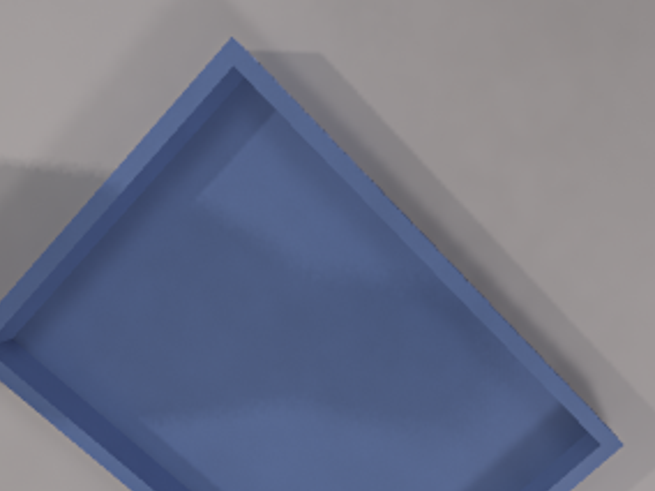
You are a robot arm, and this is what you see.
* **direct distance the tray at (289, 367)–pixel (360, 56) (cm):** 10.2
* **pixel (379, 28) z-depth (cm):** 20.4
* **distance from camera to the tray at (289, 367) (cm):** 21.2
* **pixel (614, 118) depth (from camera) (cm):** 19.4
